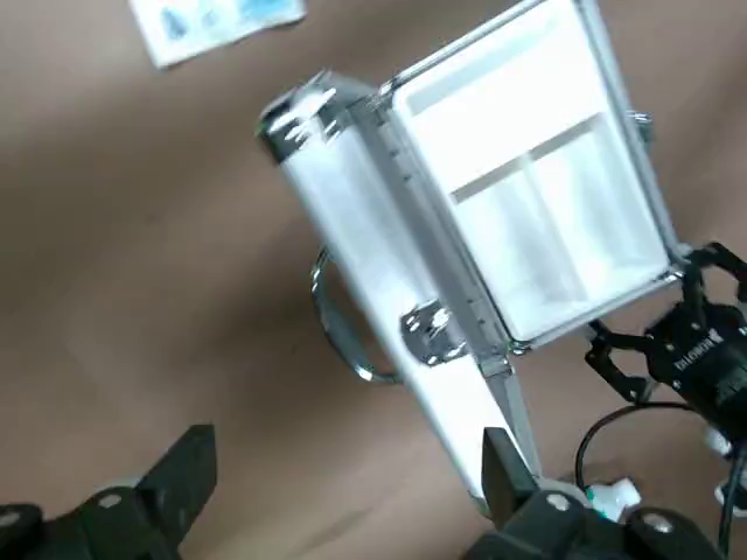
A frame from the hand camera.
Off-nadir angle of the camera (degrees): 15
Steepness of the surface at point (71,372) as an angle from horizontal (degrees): 0
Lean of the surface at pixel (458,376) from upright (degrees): 71
